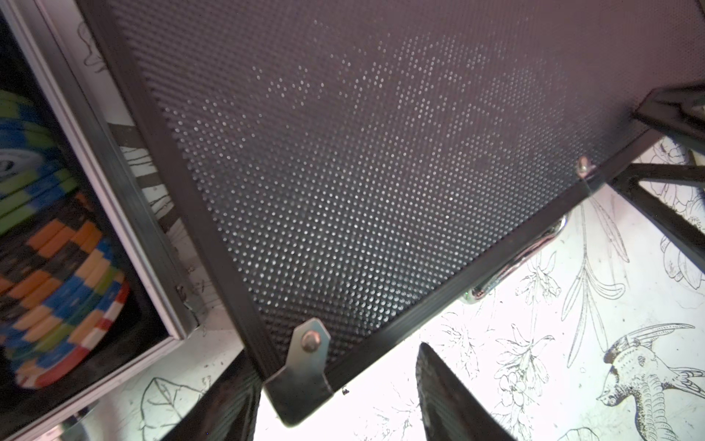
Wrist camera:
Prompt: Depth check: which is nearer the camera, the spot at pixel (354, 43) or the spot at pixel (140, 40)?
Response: The spot at pixel (140, 40), I think.

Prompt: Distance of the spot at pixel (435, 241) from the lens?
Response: It's 8.9 centimeters away.

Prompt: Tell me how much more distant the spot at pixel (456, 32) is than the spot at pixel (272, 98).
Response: Roughly 3.0 centimeters.

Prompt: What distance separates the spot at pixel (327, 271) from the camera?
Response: The depth is 7.8 centimeters.

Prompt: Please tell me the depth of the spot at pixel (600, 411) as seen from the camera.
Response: Around 17.4 centimeters.

